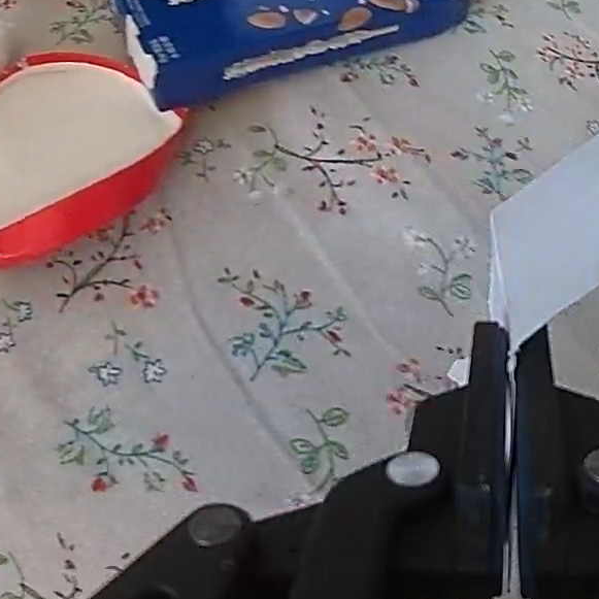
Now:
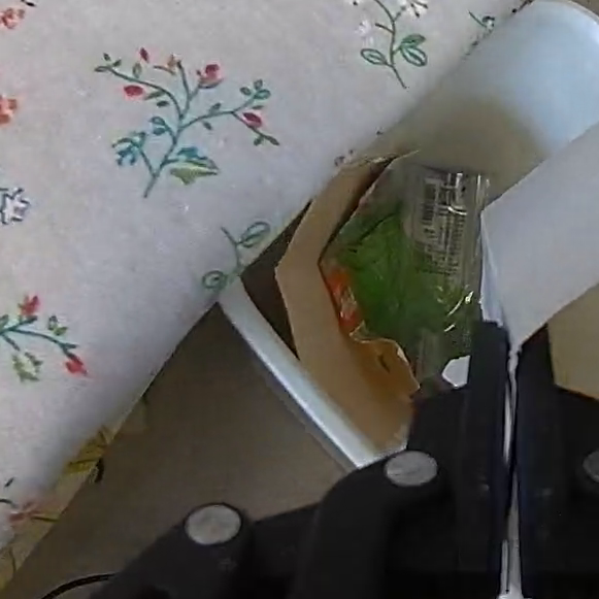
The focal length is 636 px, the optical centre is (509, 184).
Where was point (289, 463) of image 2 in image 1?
hidden
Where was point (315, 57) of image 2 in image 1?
out of view
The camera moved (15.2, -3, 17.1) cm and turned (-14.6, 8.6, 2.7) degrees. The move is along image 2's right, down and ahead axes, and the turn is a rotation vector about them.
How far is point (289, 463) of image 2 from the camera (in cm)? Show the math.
Same point in image 1: hidden, so can't triangulate
Depth by eye ≈ 40.7 cm
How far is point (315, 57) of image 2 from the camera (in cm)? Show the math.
Same point in image 1: out of view, so can't triangulate
Depth by eye ≈ 18.0 cm
